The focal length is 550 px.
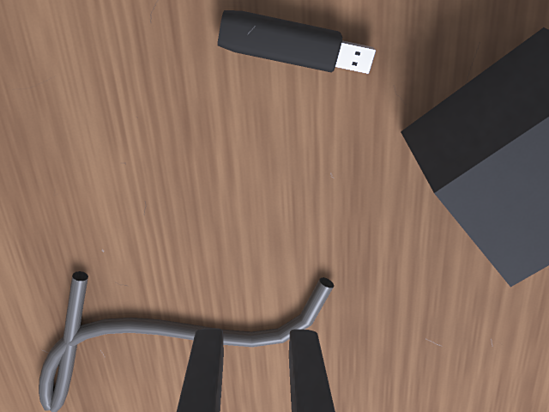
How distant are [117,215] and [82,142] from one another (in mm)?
34

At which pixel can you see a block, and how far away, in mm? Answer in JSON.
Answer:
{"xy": [524, 154], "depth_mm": 160}

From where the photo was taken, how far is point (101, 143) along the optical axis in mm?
212

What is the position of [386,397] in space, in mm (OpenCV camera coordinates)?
(55, 94, 276)

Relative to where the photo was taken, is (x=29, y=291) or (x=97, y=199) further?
(x=29, y=291)

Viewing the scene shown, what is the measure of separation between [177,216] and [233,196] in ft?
0.083

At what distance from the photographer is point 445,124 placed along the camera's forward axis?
0.625 feet

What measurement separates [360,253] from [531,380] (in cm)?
11.1

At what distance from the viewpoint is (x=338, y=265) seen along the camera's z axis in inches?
9.40

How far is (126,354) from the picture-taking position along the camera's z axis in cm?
26.4

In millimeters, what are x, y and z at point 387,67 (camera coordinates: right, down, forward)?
(40, -49, 199)

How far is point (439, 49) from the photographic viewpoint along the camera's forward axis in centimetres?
19.6

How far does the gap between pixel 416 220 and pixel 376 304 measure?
0.147 feet

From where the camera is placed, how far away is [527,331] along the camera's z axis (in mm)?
255

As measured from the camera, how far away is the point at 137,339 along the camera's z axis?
26.0cm

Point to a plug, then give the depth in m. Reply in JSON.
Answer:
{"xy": [292, 43], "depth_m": 0.183}

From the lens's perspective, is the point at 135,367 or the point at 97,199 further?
the point at 135,367

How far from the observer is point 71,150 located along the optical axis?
214mm
